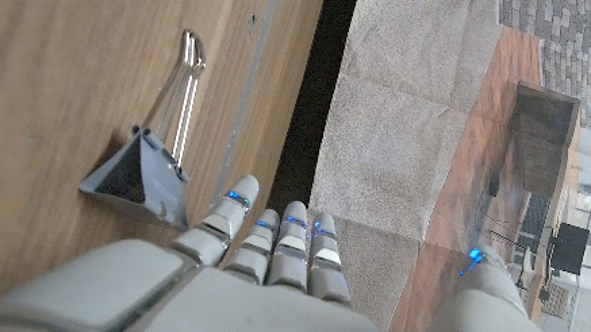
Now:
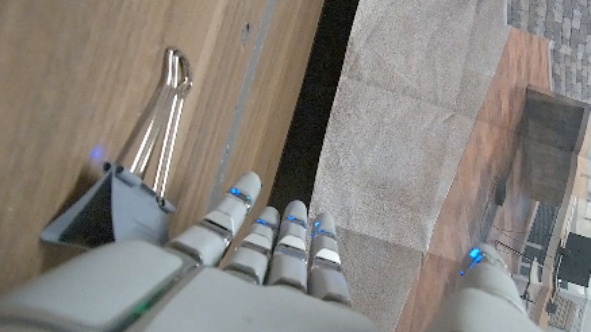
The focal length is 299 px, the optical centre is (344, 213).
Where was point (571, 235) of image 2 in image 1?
[563, 225]
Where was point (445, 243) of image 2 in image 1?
[441, 233]
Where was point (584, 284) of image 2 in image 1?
[576, 272]
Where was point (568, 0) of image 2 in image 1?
[558, 0]
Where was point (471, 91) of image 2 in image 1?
[465, 86]
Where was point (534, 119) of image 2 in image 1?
[526, 113]
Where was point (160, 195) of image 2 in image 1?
[177, 163]
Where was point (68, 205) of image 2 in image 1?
[102, 162]
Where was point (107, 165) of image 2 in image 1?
[136, 128]
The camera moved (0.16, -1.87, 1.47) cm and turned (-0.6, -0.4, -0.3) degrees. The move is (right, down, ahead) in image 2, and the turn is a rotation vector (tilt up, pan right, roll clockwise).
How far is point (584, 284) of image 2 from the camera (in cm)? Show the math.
In image 1: (576, 272)
Lens distortion: small, but non-square pixels can throw off triangulation
Depth ≈ 50.0 cm
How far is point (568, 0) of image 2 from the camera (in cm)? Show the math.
In image 1: (558, 0)
Lens distortion: small, but non-square pixels can throw off triangulation
Depth ≈ 52.6 cm
